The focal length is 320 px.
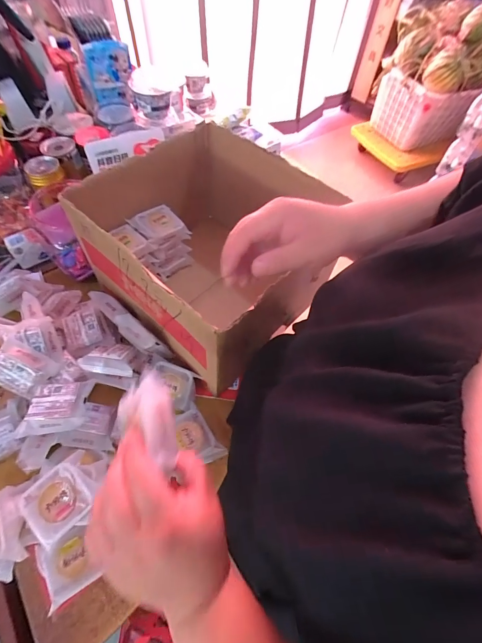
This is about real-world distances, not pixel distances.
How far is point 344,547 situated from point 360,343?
117 millimetres

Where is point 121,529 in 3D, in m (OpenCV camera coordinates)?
(-0.087, 0.151, 0.228)

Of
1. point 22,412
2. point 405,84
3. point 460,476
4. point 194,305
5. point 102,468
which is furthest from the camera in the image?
point 405,84

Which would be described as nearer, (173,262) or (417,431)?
(417,431)

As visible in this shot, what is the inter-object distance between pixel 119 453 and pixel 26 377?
0.28 m

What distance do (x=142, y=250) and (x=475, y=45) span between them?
2.46m

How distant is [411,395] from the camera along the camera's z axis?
175mm

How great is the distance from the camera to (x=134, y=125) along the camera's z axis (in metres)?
0.66

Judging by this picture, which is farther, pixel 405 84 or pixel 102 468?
pixel 405 84

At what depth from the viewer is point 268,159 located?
0.56 metres

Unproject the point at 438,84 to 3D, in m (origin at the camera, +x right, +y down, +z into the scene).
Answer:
(1.186, -1.427, 1.951)

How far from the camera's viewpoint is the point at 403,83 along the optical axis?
215.9 centimetres

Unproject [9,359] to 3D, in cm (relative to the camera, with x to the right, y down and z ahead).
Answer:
(-31.8, 5.2, 42.8)

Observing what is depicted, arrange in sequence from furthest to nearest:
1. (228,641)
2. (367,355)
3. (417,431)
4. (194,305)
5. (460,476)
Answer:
(194,305)
(228,641)
(367,355)
(417,431)
(460,476)

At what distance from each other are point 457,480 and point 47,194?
0.70 metres

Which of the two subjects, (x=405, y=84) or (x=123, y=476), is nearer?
(x=123, y=476)

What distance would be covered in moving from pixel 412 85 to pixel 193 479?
2722 mm

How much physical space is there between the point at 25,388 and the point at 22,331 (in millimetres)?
82

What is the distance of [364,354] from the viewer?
21.2 cm

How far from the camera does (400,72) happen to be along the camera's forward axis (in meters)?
2.15

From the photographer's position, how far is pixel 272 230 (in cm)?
29.9

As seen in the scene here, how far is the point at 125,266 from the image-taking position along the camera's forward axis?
1.459 feet

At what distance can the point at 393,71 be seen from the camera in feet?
7.28
